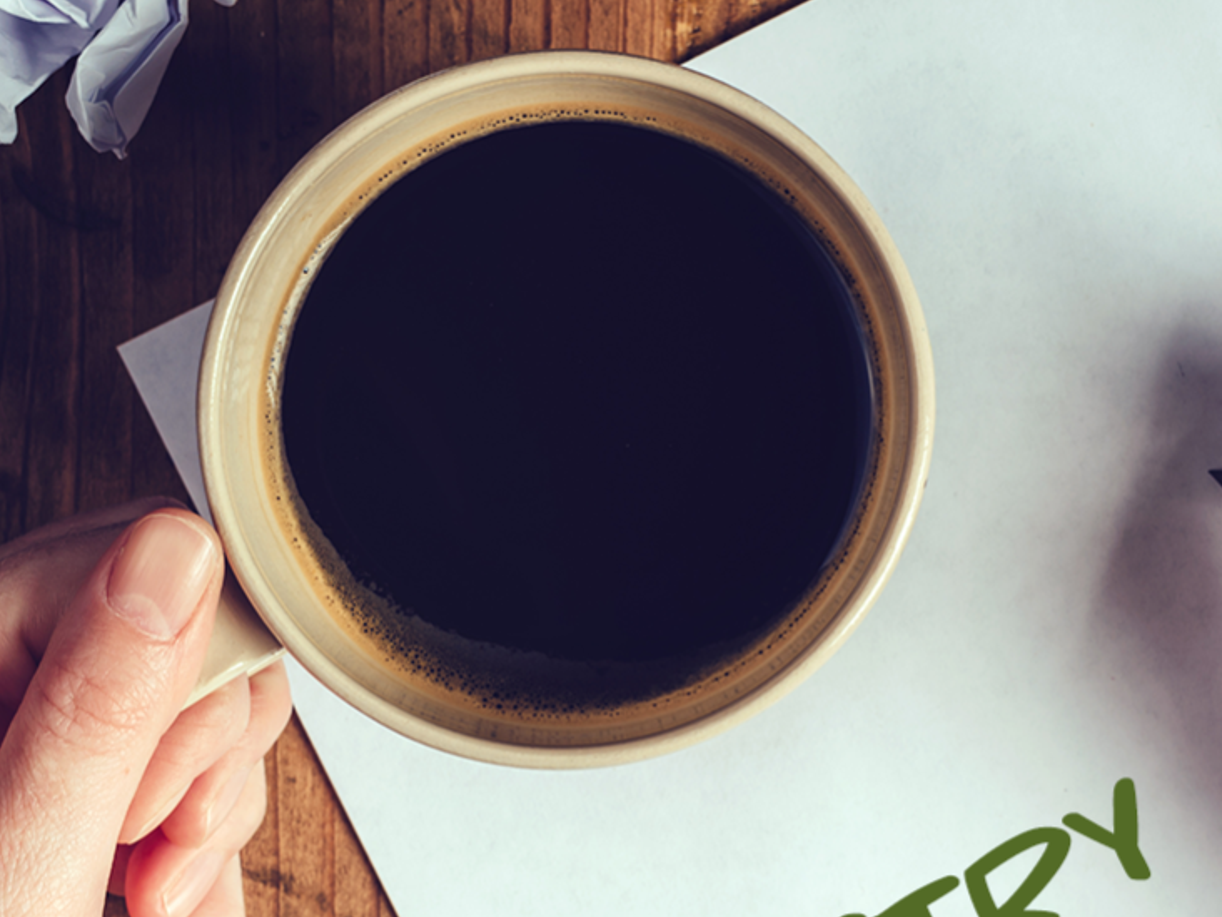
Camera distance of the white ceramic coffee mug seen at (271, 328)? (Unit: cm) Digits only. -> 24.9
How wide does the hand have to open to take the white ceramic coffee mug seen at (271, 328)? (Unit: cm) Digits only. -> 9.0
